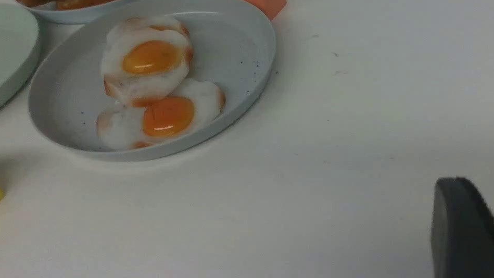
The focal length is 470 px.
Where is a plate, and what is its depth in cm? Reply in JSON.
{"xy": [233, 36], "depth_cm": 40.6}
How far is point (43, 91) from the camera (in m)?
0.369
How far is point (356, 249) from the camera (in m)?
0.255
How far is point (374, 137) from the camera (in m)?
0.309
